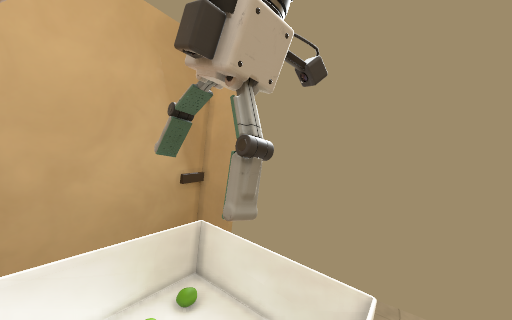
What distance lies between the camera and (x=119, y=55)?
4.353 ft

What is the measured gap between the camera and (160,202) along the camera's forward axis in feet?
5.739

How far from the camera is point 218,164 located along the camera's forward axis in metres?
2.008

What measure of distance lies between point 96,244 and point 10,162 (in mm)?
629

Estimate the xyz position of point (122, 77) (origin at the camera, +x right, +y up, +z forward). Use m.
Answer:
(-0.778, 0.481, 1.361)

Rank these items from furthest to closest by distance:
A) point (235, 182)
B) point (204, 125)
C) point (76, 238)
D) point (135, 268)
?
point (204, 125) > point (76, 238) > point (135, 268) > point (235, 182)

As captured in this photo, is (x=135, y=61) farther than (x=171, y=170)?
No

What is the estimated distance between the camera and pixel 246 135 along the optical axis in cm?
16.1

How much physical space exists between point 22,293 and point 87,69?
3.691ft

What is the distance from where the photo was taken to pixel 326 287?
0.563 meters

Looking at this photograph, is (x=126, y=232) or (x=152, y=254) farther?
(x=126, y=232)

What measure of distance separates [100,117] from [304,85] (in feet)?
4.543

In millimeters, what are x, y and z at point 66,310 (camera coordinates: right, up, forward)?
(-417, -331, 514)

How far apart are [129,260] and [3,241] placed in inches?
34.97

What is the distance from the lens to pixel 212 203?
2.049 meters

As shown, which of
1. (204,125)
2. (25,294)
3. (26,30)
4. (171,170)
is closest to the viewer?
(25,294)

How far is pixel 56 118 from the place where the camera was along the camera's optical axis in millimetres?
1123

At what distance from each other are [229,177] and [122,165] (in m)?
1.513

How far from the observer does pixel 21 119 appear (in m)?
1.017

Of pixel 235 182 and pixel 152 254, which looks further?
pixel 152 254

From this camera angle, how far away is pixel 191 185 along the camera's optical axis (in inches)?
79.14

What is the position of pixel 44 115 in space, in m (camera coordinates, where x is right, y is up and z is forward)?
(-0.980, 0.206, 1.082)

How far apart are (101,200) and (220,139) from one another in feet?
3.148
